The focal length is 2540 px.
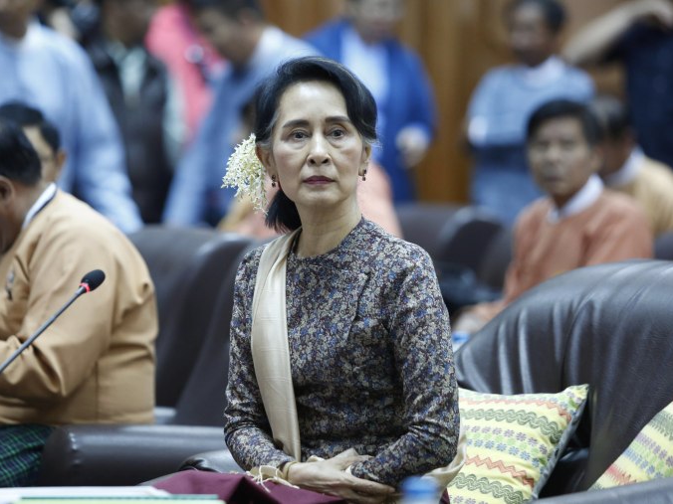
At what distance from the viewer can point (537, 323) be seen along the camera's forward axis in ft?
16.7

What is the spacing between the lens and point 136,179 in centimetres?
1129

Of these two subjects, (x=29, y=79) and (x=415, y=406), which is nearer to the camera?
(x=415, y=406)

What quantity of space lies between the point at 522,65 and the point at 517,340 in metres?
6.29

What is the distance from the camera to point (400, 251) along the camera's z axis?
396 centimetres

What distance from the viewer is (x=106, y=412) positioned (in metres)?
5.49

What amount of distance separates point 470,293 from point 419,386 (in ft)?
16.0

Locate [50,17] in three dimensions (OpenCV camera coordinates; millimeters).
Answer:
(-1300, -1067, 11535)

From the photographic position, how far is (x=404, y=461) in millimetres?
3779

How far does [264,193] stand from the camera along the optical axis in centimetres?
433

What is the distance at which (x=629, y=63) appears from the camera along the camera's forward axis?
435 inches

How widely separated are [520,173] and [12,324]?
5931mm

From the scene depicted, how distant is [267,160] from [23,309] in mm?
1332

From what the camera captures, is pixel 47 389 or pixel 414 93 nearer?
pixel 47 389

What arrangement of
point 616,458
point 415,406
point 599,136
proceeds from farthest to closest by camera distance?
point 599,136, point 616,458, point 415,406

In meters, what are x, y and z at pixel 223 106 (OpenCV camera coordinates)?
(-0.46, -0.59, 10.31)

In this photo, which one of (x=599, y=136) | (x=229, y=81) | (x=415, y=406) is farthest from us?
(x=229, y=81)

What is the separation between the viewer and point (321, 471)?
12.7ft

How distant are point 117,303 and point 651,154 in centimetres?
576

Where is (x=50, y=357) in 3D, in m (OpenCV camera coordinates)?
(-0.57, 0.21, 5.09)

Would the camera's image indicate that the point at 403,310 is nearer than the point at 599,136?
Yes

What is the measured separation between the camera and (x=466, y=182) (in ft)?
47.7

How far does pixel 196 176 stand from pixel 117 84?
1065 mm
